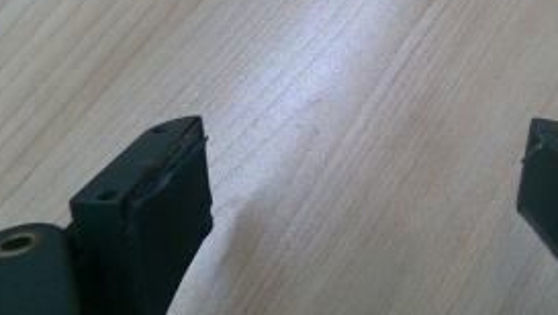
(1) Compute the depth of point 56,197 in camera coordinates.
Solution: About 13.8 centimeters from the camera.
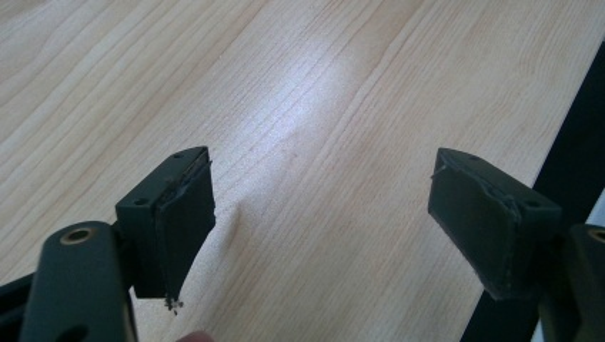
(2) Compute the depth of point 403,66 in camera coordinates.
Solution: About 15.4 centimeters from the camera.
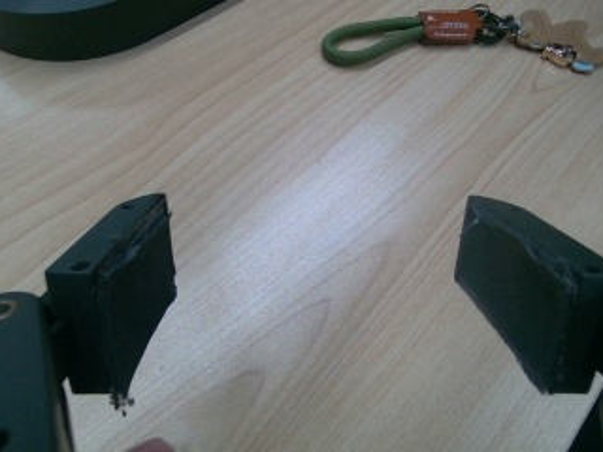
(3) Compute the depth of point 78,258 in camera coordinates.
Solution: About 7.4 centimeters from the camera.
